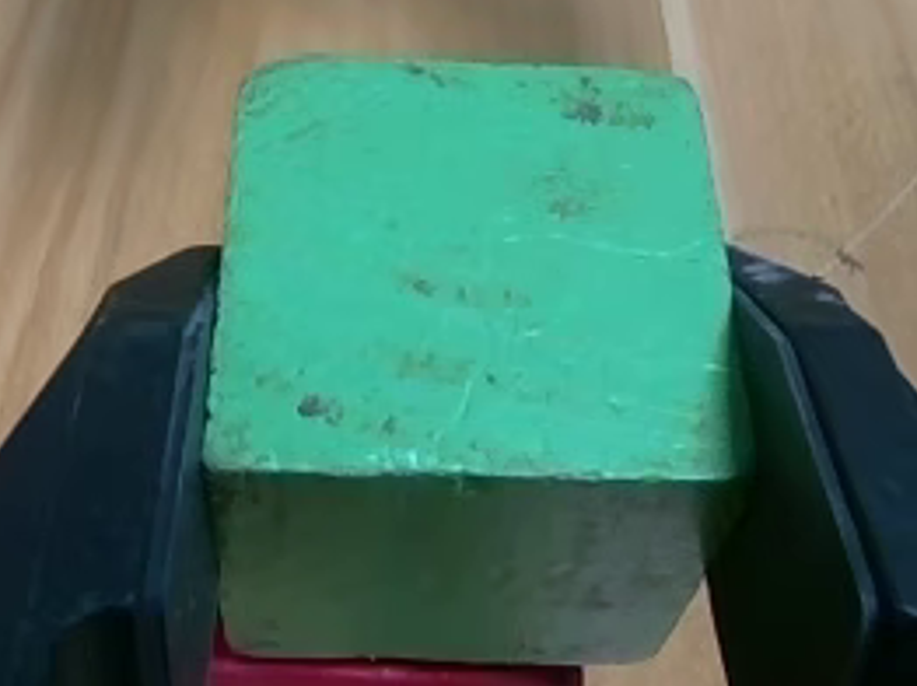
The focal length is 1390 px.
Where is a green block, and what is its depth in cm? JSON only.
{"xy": [484, 442], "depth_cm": 10.1}
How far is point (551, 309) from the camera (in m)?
0.11
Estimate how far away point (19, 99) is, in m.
0.25
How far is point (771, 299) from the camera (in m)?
0.11
